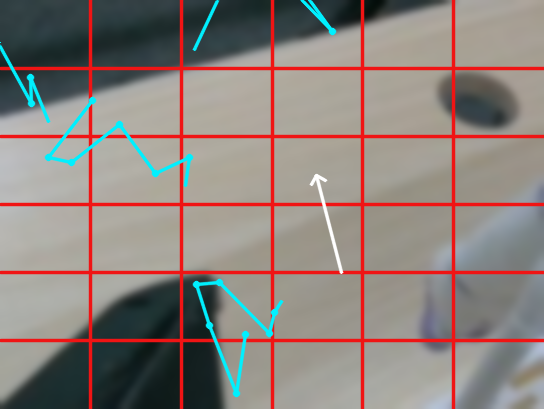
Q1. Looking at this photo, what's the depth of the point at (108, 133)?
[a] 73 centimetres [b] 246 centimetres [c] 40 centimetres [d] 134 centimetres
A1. c

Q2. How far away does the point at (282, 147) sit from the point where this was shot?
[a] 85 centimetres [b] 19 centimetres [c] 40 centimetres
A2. c

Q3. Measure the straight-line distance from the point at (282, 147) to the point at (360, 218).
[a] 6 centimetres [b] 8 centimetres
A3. a

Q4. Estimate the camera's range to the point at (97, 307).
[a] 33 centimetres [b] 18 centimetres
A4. a

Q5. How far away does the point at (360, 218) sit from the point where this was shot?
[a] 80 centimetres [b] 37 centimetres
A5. b

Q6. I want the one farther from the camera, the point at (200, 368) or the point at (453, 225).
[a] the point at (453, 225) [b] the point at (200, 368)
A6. a

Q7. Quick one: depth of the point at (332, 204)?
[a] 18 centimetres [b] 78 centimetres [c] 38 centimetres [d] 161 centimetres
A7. c

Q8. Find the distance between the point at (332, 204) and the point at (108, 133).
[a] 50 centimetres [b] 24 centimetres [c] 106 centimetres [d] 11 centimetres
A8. d

